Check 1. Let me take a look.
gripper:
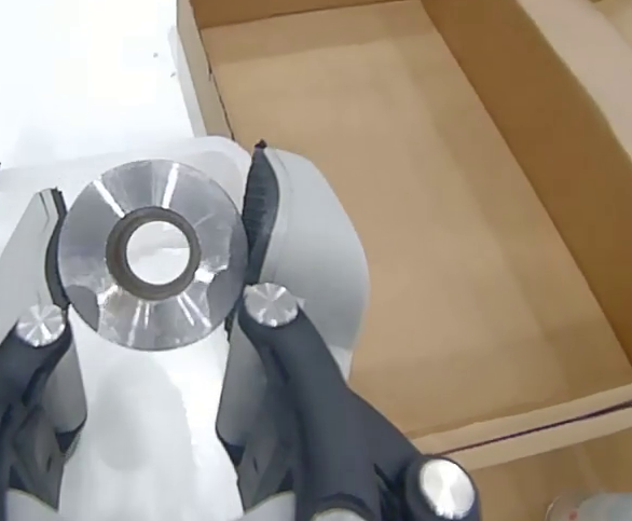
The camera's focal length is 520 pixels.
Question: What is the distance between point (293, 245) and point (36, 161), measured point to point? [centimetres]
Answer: 27.6 centimetres

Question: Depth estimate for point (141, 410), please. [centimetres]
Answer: 27.1 centimetres

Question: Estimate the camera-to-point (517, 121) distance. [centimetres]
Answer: 38.2 centimetres

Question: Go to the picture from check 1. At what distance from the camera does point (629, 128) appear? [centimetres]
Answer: 34.1 centimetres

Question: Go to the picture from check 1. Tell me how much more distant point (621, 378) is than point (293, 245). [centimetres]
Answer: 23.3 centimetres

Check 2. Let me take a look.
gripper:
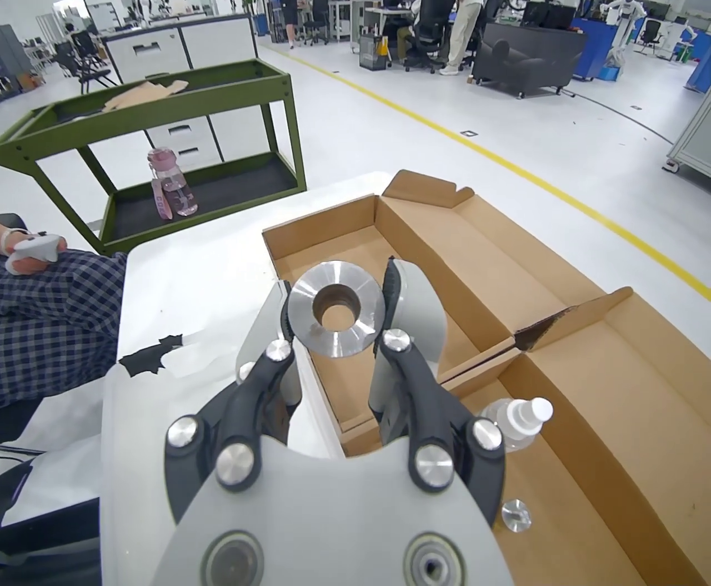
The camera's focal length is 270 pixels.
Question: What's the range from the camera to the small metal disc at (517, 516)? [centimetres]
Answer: 20.1 centimetres

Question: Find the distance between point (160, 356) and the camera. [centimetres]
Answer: 27.9 centimetres

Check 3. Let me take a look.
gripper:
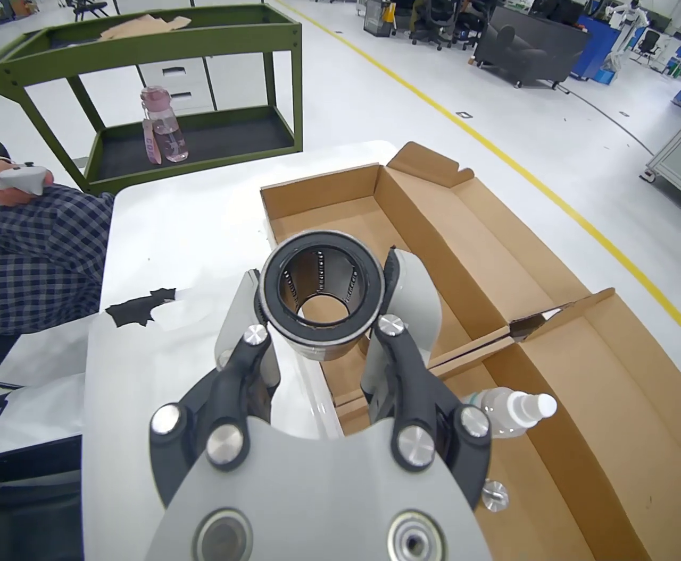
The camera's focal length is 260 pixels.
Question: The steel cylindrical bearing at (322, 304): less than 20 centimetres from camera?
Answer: no

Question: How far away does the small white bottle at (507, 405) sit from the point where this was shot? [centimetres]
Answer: 18.7 centimetres

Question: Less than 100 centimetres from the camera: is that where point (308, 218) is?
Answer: yes

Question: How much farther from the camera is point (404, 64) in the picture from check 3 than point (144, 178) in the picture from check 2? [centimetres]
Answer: 90.6 centimetres

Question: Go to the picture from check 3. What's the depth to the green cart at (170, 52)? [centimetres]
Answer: 53.9 centimetres

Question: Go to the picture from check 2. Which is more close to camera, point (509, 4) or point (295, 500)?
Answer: point (295, 500)

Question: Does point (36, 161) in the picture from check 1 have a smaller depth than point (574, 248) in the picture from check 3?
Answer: yes

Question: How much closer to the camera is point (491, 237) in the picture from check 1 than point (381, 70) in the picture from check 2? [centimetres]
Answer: 360.5 centimetres

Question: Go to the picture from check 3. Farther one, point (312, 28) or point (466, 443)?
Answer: point (312, 28)

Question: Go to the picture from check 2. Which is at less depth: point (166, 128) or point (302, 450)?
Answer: point (302, 450)

